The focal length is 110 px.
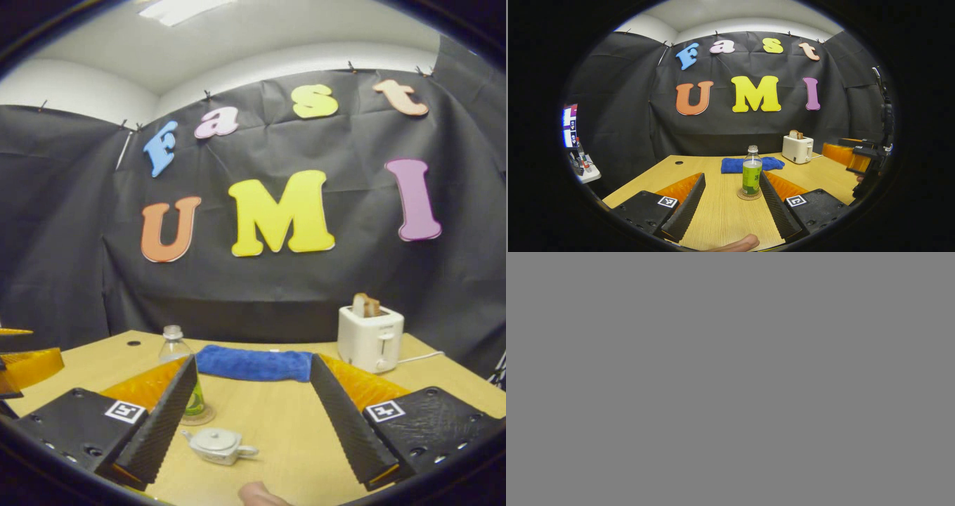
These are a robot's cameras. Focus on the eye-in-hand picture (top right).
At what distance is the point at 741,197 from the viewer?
301mm

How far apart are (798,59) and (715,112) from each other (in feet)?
2.759

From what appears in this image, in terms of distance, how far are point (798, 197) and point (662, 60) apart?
1251 millimetres

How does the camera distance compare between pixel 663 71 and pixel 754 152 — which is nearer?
pixel 754 152

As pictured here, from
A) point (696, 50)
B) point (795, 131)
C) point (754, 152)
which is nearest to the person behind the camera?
point (754, 152)

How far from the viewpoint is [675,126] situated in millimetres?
711

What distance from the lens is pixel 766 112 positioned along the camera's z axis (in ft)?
2.297

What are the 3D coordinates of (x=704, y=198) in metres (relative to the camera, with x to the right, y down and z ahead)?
(-0.092, 0.271, 0.293)

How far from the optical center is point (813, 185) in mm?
292

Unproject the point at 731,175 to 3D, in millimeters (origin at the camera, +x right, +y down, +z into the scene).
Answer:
(2, 252, 471)

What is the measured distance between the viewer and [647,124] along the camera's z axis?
0.676m

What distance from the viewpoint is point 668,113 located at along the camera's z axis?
0.711 m

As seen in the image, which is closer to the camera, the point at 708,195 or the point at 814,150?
the point at 708,195

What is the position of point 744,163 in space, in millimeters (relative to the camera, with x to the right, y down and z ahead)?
(38, 116, 303)

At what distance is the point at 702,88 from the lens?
721 millimetres

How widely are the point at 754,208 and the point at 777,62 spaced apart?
1.007 meters

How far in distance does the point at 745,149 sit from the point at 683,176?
17.29 inches

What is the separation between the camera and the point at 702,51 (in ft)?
2.361

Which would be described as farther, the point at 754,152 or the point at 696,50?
the point at 696,50

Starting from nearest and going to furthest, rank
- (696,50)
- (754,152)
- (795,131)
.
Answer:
(754,152), (795,131), (696,50)

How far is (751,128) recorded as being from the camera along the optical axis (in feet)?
2.296

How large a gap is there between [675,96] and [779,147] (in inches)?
34.61

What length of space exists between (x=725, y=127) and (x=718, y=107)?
156mm
